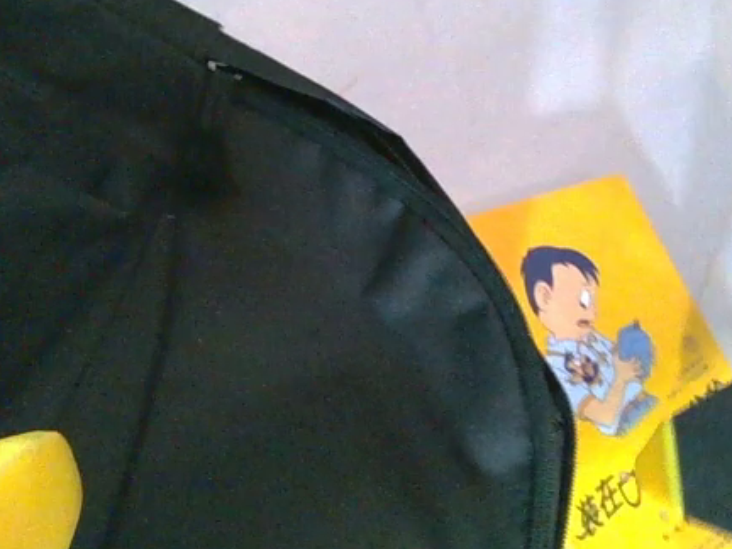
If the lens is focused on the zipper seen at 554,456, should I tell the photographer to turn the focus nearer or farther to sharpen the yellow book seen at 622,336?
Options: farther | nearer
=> farther
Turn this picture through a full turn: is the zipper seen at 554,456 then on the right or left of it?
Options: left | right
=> right
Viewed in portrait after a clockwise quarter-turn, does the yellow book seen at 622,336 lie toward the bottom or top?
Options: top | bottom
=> bottom
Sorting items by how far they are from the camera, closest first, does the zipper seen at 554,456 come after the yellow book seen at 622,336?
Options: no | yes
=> no
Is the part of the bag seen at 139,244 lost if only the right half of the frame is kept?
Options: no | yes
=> yes
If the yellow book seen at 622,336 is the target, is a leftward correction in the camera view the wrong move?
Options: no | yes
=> yes
